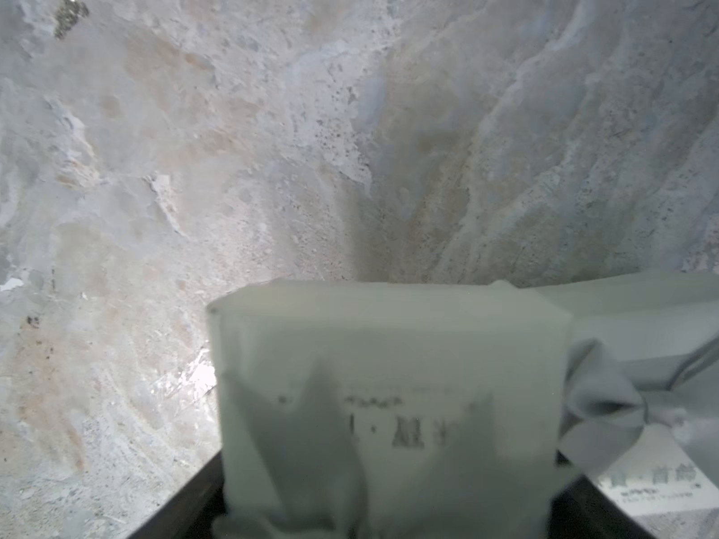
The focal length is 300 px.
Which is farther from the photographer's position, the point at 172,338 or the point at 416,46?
the point at 172,338

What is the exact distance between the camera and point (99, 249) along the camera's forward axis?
0.137 m

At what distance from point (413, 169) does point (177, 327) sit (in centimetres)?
12.1

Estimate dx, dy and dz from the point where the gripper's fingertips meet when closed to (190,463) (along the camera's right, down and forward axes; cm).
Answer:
(-8.8, 3.8, 5.8)

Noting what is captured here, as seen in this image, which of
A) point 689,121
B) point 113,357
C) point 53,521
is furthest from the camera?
point 53,521

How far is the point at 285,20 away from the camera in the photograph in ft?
0.372

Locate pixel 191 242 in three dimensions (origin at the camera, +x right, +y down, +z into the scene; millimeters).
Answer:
(-70, -11, 132)

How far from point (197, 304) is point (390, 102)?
0.113 meters

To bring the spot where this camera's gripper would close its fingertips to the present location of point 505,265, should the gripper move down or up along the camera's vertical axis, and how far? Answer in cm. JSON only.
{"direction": "up", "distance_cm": 5.1}

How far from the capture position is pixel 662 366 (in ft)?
0.303

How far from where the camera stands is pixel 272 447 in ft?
0.199

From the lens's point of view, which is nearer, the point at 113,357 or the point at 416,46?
the point at 416,46

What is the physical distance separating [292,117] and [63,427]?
0.174 m

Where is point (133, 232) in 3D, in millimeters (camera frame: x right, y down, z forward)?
(-94, -15, 134)

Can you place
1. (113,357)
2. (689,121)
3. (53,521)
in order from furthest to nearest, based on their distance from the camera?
(53,521)
(113,357)
(689,121)

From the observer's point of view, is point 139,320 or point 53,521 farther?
point 53,521

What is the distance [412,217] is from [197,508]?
103 mm

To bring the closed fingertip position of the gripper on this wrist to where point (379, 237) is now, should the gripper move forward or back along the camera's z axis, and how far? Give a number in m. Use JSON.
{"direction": "forward", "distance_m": 0.029}

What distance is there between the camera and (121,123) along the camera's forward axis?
4.96 inches

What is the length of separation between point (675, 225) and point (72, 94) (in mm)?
244

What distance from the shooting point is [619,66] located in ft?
0.345

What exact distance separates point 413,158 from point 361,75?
3.5 centimetres

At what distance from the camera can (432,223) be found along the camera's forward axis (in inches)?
4.79

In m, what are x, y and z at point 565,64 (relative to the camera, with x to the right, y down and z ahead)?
(0.077, -0.071, 0.107)

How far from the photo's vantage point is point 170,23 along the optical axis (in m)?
0.117

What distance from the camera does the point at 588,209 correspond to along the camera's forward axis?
0.378 ft

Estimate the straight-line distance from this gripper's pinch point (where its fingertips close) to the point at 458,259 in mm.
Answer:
69
